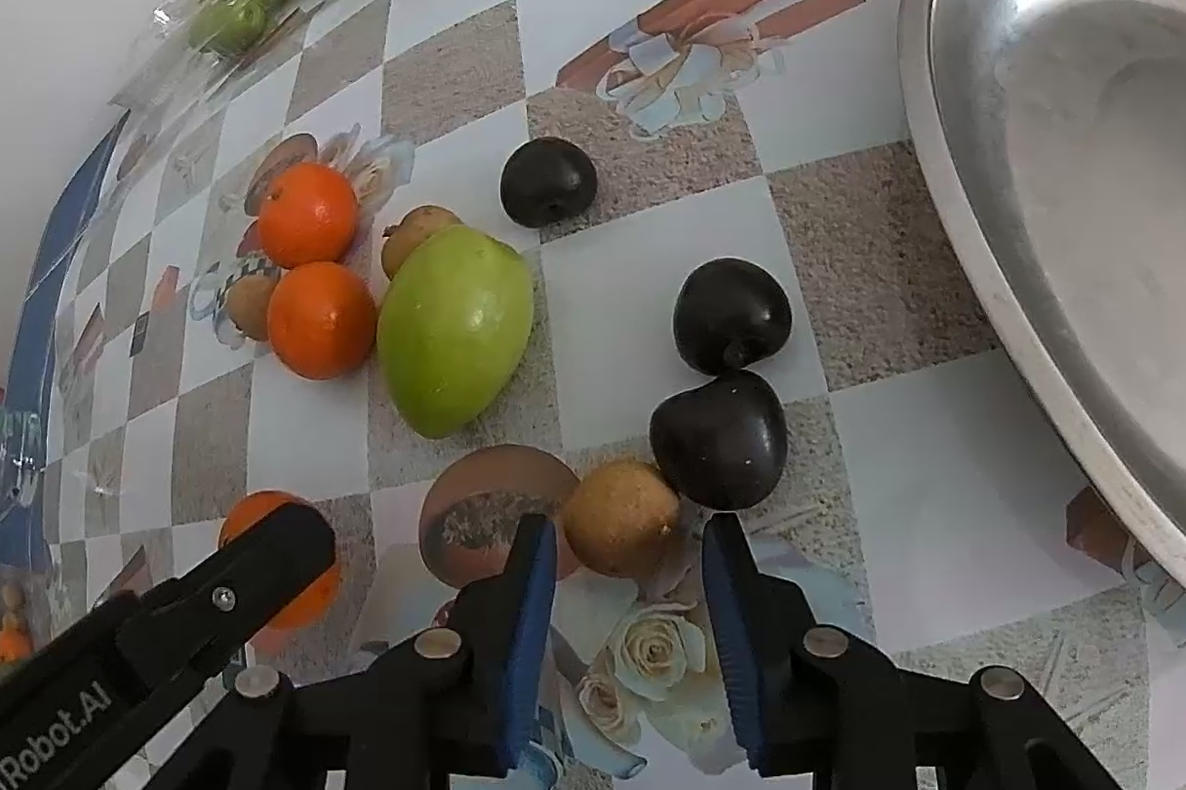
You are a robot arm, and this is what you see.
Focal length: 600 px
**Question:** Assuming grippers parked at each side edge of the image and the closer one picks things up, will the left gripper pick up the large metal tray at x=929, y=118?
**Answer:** No

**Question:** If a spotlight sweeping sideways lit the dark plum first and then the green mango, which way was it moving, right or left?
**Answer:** Left

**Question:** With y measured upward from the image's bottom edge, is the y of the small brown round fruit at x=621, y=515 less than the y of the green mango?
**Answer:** Yes

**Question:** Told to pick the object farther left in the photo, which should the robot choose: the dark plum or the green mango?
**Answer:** The green mango

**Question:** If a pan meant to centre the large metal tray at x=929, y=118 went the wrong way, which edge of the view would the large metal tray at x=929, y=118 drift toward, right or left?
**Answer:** Right

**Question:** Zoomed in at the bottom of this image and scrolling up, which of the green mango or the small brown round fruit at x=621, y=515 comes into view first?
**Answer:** The small brown round fruit

